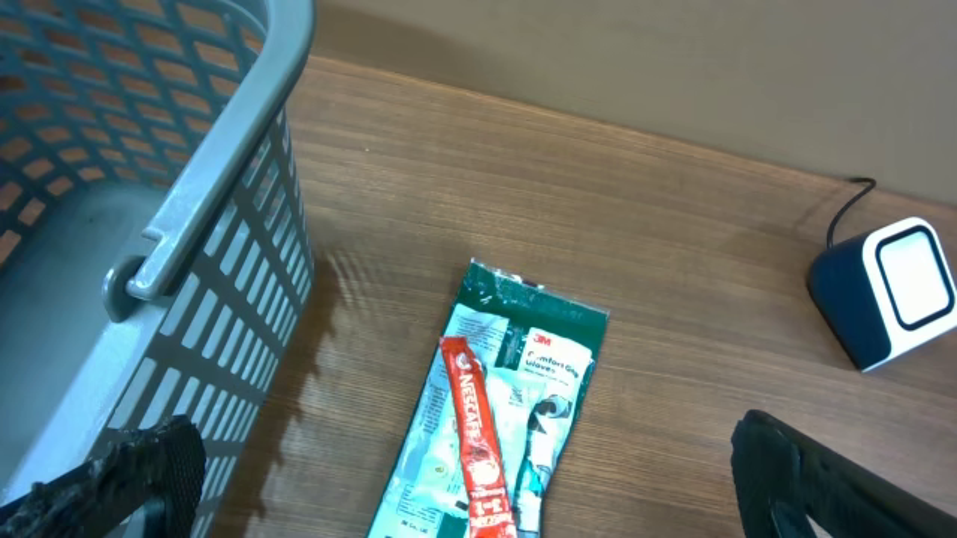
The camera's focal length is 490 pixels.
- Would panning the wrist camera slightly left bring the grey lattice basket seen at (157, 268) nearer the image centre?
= yes
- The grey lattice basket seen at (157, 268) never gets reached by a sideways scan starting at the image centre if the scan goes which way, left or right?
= right
